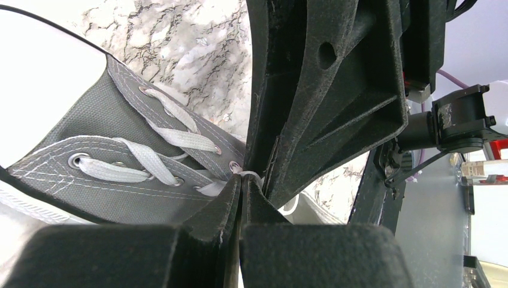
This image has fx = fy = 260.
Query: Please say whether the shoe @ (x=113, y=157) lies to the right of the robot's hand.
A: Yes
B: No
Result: B: No
